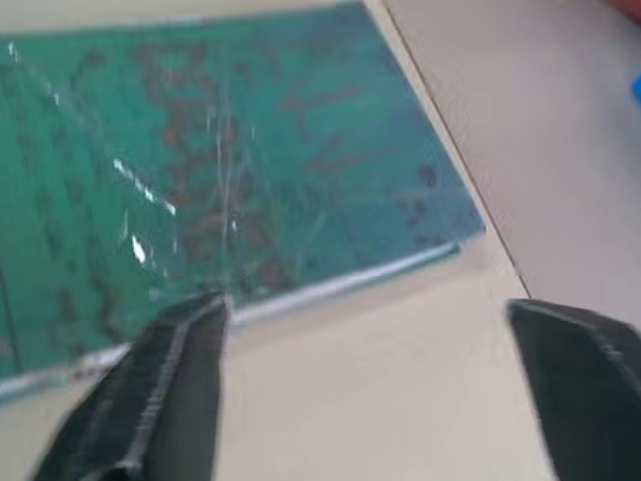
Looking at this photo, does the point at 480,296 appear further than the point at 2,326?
Yes

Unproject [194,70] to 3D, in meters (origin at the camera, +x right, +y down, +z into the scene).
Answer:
(-0.066, -0.089, 0.292)

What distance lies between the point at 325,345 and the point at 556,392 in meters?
0.193

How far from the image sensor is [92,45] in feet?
0.922

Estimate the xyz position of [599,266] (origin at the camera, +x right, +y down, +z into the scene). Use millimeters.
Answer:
(173, 16, 337)

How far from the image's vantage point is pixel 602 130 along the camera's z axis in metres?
0.387

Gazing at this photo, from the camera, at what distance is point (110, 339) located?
0.222 m

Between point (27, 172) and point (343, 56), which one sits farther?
point (343, 56)

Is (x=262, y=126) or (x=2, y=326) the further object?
(x=262, y=126)

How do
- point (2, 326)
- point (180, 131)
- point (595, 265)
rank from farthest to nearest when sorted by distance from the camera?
point (595, 265) → point (180, 131) → point (2, 326)

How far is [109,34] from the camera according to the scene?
0.942ft

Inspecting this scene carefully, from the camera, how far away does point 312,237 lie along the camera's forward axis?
0.872ft

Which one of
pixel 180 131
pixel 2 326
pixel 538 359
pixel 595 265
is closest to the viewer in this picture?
pixel 538 359

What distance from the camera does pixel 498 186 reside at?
13.46 inches

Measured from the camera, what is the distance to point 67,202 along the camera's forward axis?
24.0cm

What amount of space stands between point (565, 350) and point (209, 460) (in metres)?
0.056

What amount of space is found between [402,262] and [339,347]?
0.053 meters

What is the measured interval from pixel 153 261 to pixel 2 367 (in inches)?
2.76

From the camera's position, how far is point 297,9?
361 mm

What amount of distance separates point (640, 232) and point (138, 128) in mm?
315

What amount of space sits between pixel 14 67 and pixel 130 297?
5.05 inches

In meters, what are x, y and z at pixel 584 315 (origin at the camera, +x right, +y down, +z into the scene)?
(0.040, 0.011, 0.083)

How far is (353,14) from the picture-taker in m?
0.342
